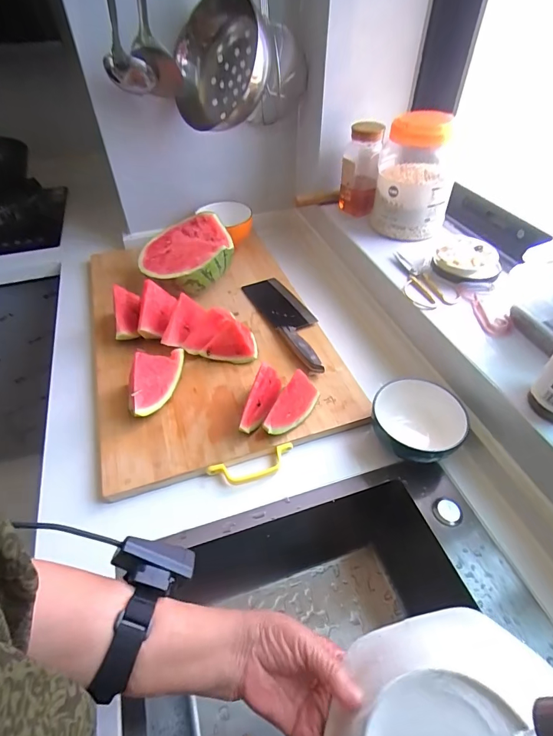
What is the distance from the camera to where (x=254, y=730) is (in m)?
0.497

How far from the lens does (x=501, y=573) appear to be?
0.451 m

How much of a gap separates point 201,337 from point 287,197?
58.7 cm

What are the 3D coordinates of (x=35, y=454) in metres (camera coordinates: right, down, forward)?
(-0.761, 0.275, 1.224)

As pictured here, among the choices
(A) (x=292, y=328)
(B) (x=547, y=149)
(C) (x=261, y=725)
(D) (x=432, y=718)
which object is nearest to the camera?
(D) (x=432, y=718)

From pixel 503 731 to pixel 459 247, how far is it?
643mm

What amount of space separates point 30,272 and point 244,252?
20.65 inches

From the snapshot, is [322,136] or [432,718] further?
[322,136]

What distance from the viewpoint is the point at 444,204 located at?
2.383 feet

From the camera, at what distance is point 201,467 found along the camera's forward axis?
0.526 meters

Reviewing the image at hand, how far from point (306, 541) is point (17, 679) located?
420 millimetres

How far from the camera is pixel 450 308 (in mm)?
621

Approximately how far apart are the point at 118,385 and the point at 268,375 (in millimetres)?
259

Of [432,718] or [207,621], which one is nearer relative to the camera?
[432,718]

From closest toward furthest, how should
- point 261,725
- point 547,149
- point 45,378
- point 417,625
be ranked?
1. point 417,625
2. point 261,725
3. point 547,149
4. point 45,378

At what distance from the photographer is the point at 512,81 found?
793 mm

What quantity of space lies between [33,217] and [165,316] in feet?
2.213

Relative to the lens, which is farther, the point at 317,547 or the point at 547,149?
the point at 547,149

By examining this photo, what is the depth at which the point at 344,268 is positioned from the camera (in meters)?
1.016

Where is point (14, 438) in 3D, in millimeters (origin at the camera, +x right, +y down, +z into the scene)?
(-803, 218, 1187)

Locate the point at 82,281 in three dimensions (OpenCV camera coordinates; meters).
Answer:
(-0.460, -0.205, 0.918)

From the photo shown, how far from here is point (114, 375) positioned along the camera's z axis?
2.116ft

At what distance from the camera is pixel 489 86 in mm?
784
